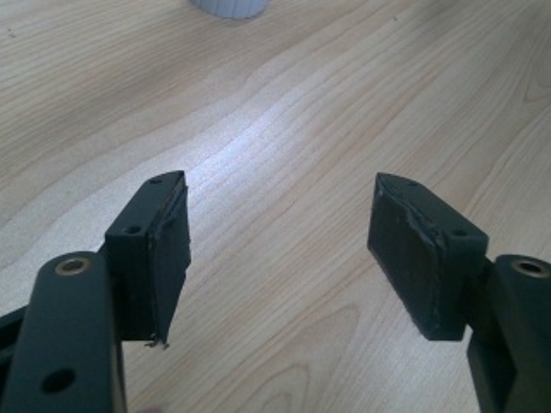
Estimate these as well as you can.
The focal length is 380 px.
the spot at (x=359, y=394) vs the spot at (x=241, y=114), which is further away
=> The spot at (x=241, y=114)
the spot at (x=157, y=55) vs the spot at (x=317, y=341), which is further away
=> The spot at (x=157, y=55)
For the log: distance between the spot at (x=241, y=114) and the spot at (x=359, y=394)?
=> 5.7 in
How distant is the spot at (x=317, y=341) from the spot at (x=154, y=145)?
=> 4.6 in
